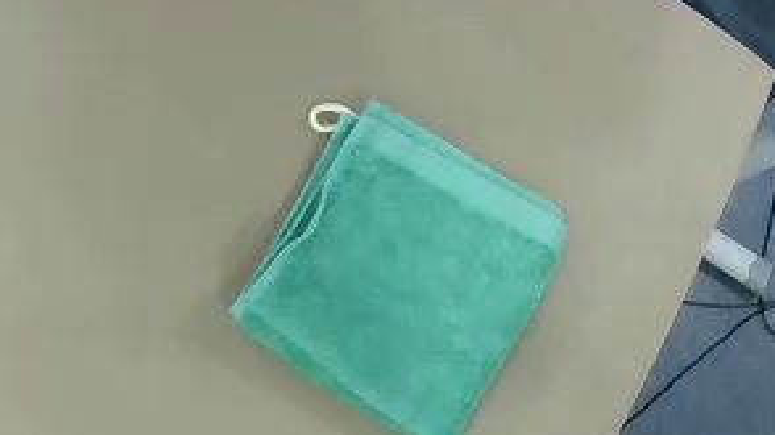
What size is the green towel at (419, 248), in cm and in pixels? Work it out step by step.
Actual span ~ 18.0 cm
Edges: (335, 392), (471, 160)
Span in pixels = sqrt((471 - 335)**2 + (392 - 160)**2) = 269 px
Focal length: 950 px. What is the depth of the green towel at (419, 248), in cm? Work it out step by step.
Depth = focal length * actual span / span in pixels = 950 * 18.0 / 269 = 63.6 cm
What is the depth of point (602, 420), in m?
0.639
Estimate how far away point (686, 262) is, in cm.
67.0
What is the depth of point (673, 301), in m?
0.662
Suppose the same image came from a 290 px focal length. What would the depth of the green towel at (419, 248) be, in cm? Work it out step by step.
Depth = focal length * actual span / span in pixels = 290 * 18.0 / 269 = 19.4 cm
